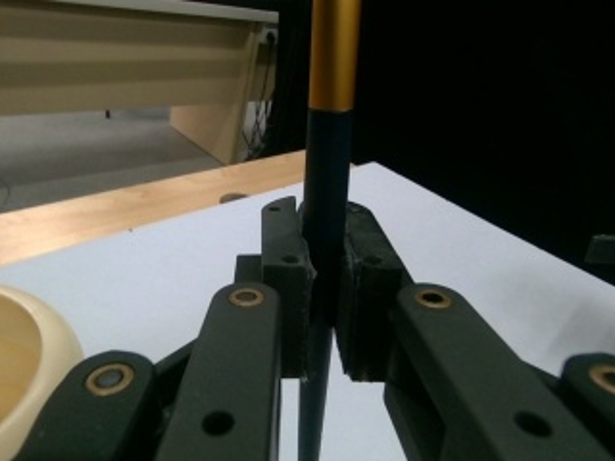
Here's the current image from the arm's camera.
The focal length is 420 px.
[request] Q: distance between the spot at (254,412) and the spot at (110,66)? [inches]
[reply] approx. 65.3 inches
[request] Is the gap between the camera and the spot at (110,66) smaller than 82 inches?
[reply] yes
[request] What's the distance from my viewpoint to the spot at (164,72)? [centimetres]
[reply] approx. 158.9 centimetres
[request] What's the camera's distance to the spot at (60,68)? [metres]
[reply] approx. 1.315 metres
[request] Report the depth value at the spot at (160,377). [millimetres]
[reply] approx. 66 millimetres
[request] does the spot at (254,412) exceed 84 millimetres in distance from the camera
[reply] no
